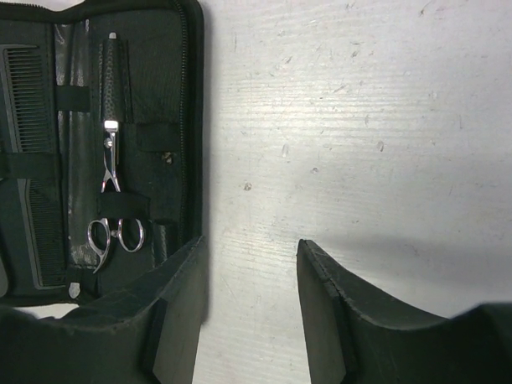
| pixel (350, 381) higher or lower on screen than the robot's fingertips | lower |
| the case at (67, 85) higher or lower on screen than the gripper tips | higher |
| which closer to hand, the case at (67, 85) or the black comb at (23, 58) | case |
